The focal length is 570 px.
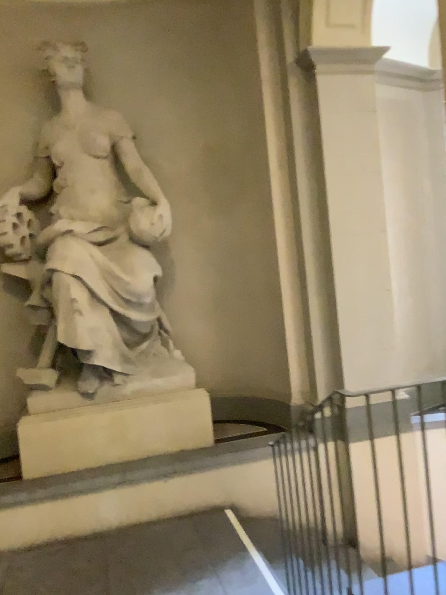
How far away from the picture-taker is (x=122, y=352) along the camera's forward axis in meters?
4.83

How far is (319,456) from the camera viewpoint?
242cm

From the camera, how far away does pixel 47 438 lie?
15.0 feet

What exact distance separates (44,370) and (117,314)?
753mm

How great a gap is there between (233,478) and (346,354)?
1.43m

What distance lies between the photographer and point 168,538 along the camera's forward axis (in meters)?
4.33

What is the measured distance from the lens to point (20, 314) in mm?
4908

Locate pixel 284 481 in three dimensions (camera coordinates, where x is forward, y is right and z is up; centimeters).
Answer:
(303, 33, -98)

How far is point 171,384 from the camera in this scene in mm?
4917

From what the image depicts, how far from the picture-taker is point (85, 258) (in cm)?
455

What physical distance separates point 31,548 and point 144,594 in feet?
4.15

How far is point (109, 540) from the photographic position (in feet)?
14.4

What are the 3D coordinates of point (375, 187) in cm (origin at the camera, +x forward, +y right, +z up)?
(492, 132, 94)

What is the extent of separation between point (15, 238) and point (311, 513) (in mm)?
3303

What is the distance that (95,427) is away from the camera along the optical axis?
15.3 ft

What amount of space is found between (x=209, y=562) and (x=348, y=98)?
3.79 m

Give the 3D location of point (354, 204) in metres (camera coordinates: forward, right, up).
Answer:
(4.85, 1.12, 0.79)
